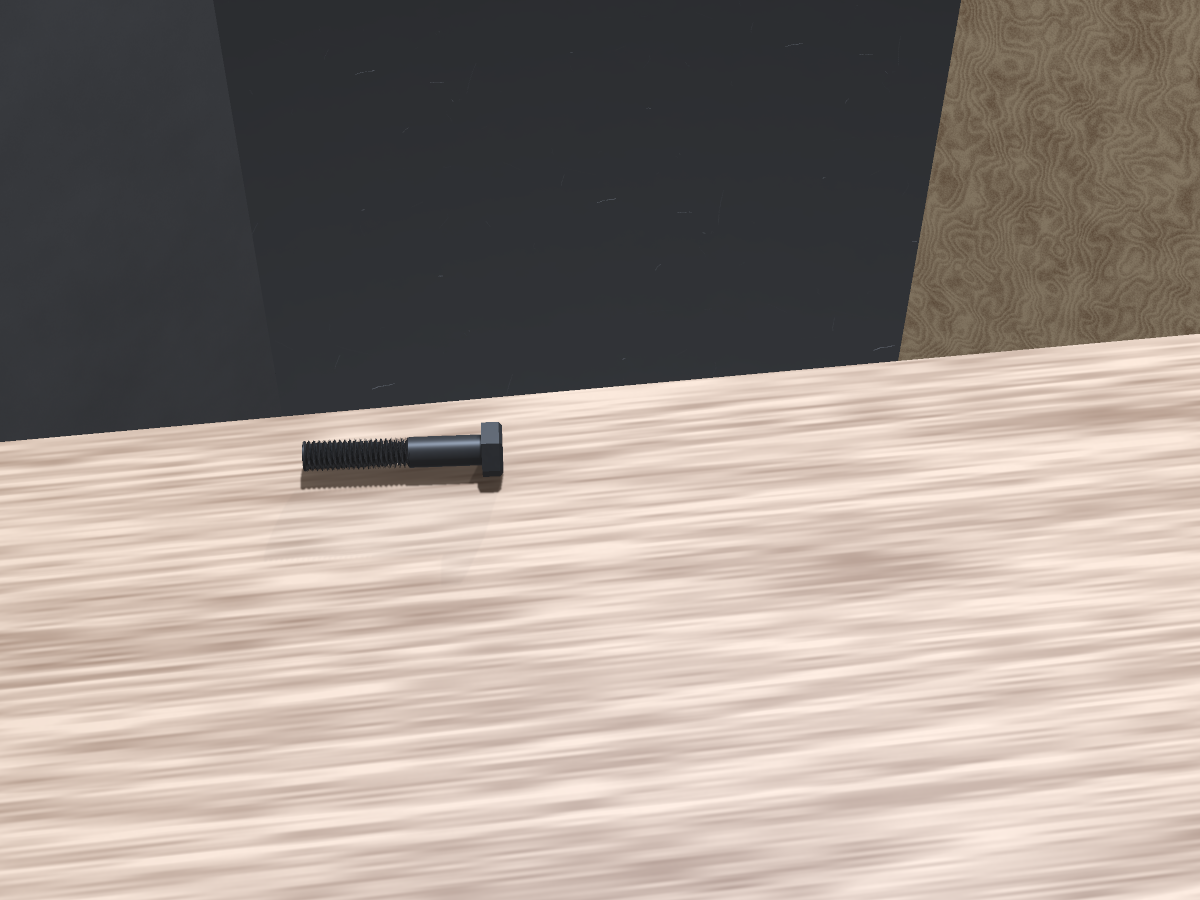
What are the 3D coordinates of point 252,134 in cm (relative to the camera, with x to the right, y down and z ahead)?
(-43.3, -39.3, 244.0)

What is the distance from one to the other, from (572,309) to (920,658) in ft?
6.440

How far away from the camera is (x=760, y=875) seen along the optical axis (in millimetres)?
262

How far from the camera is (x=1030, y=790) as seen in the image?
0.889 feet

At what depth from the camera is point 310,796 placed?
0.269m

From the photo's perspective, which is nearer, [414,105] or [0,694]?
[0,694]

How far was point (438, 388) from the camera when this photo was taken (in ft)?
7.065

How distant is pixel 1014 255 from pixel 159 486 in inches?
28.02

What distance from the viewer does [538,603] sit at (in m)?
0.292

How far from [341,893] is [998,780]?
3.59 inches

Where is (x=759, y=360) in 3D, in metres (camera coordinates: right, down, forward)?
(0.178, -0.100, 2.186)

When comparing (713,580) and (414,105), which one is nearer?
(713,580)

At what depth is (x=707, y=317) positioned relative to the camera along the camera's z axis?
2.231 m

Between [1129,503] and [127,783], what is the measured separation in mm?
157

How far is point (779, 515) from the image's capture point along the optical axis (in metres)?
0.303

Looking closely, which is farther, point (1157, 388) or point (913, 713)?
point (1157, 388)

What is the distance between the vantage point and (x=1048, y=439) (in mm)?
314

